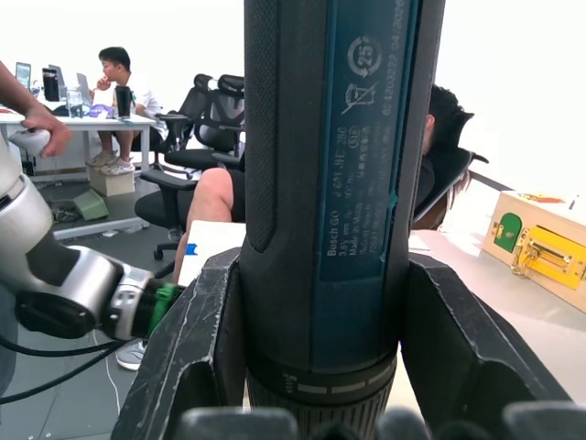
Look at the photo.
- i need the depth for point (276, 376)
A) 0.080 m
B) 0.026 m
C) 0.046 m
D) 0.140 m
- A) 0.080 m
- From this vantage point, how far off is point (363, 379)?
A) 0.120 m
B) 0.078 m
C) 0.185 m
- B) 0.078 m
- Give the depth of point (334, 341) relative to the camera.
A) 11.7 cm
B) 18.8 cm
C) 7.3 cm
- C) 7.3 cm
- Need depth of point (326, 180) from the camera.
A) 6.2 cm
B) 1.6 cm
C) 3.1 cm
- A) 6.2 cm
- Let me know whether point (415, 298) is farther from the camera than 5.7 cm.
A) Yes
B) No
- A) Yes
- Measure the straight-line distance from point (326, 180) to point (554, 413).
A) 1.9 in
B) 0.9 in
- A) 1.9 in
